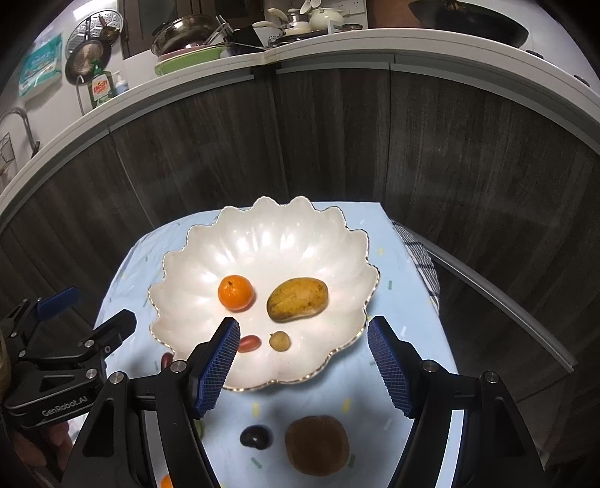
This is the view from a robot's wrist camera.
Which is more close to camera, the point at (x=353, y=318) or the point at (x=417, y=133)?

The point at (x=353, y=318).

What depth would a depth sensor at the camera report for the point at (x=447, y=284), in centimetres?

Close to 41.8 cm.

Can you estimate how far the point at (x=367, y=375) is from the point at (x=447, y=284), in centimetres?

It's about 31.5 cm.

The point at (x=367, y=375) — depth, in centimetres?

It's roughly 21.9 cm from the lens.

